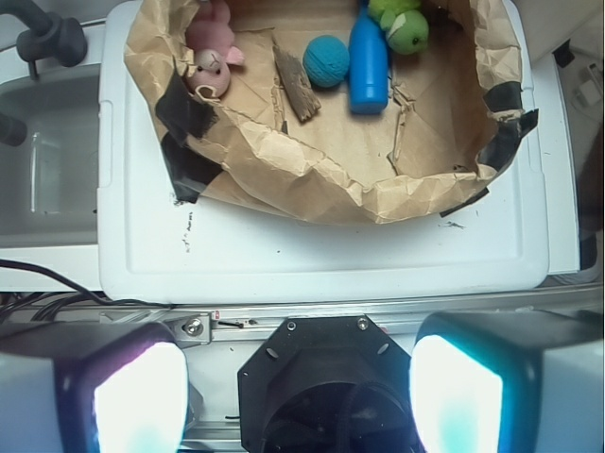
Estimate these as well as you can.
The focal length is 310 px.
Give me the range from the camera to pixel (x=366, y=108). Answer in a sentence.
The depth is 26.9 cm.
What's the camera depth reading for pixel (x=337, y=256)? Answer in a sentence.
It's roughly 28.5 cm from the lens.
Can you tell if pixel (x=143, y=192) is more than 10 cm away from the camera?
yes
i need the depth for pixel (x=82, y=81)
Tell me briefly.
About 32.6 cm from the camera.
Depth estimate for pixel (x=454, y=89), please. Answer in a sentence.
Pixel (x=454, y=89) sits about 27.5 cm away.
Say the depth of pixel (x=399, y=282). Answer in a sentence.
Pixel (x=399, y=282) sits about 28.2 cm away.
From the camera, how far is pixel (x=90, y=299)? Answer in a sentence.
The depth is 30.9 cm.
